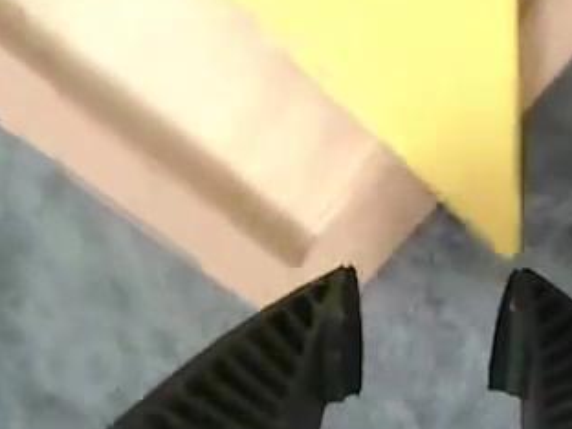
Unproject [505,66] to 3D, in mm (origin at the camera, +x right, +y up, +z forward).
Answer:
(33, 23, 124)

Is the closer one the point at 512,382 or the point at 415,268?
the point at 512,382

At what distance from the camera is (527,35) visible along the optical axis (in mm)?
122

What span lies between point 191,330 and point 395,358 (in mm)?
37

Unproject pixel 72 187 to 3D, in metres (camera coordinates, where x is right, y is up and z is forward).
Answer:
(-0.036, 0.005, 0.147)

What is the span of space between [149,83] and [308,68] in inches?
1.03

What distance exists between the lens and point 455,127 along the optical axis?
128 mm

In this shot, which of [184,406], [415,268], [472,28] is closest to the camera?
[184,406]

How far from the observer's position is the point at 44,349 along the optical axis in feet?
0.53

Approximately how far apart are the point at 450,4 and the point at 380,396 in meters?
0.07

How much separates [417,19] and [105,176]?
5.4 cm

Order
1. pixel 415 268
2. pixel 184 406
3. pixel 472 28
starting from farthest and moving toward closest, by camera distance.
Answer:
1. pixel 415 268
2. pixel 472 28
3. pixel 184 406

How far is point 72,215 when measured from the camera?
0.15 m

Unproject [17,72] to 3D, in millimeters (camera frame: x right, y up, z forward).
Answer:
(-40, 22, 131)

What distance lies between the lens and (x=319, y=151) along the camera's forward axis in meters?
0.14

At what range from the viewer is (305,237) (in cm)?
14.3

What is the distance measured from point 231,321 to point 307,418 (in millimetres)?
50

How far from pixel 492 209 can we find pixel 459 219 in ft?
0.04

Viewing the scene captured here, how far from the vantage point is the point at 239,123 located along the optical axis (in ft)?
0.45

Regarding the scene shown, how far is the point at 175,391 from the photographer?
0.10 m

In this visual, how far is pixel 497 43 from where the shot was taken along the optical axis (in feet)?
0.40

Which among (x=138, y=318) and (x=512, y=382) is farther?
(x=138, y=318)
